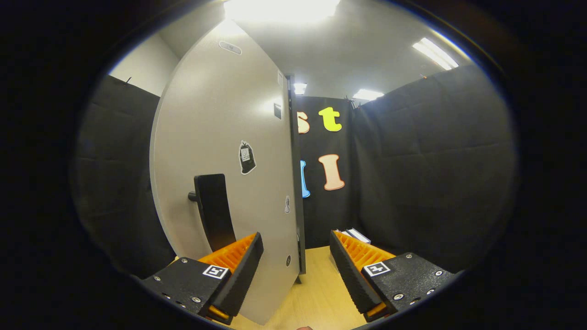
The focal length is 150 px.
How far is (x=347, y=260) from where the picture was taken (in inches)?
3.39

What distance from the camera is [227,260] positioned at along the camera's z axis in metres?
0.084

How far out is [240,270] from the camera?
75 millimetres

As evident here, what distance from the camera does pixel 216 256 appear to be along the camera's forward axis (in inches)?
3.26

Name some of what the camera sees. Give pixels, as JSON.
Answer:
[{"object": "black handle", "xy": [213, 211]}, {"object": "grey cabinet door", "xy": [220, 137]}, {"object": "wooden tabletop", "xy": [321, 293]}]
